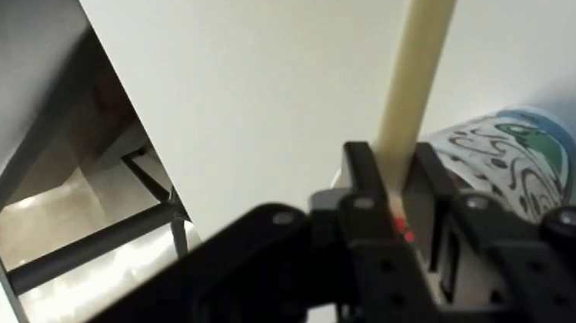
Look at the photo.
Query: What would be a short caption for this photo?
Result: Wrist view of a black gripper over a white table
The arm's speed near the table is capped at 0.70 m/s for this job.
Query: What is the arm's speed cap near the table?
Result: 0.70 m/s
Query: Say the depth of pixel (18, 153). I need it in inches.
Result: Estimated at 57.1 inches.
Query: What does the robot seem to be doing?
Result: Handling a pale stick-like object near a patterned cup
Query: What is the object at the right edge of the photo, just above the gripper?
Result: It is a patterned cup or mug with dark swirls, a green patch and a blue band.
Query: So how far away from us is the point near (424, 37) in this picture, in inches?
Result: Around 5.4 inches.
